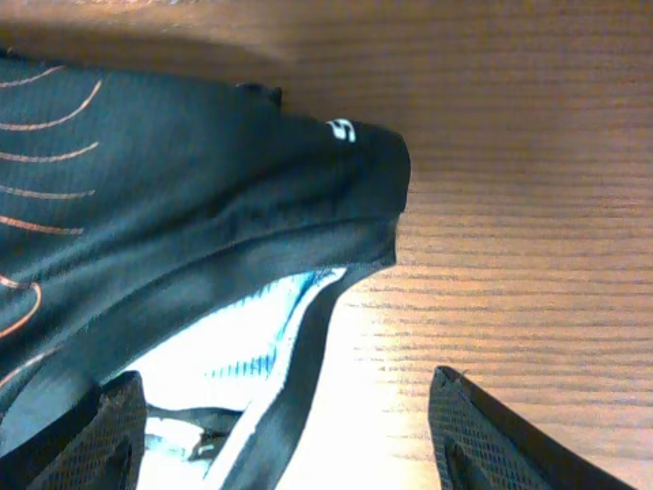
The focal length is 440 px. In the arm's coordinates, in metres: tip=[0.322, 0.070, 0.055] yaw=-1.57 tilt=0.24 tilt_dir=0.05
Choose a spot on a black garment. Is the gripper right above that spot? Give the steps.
Black garment: pixel (87, 202)
Going straight down, the gripper lands at: (286, 330)
Gap right in the picture ~ -0.057 m
Gap up in the picture ~ 0.040 m
Picture right, in the arm's axes = (cos(yaw), sin(yaw)) = (cos(-1.57), sin(-1.57)) = (0.001, -1.000)
Picture up, in the arm's axes = (-sin(yaw), cos(yaw)) = (1.000, 0.001)
Move = gap right * picture right + gap up * picture up = -0.057 * (0.001, -1.000) + 0.040 * (1.000, 0.001) = (0.040, 0.057) m
New position = tip + move = (0.322, 0.070) + (0.040, 0.057) = (0.362, 0.127) m
Distance to move = sqrt(0.040**2 + 0.057**2) = 0.070 m
Lined up (within 0.02 m)? 0.070 >= 0.02, so no
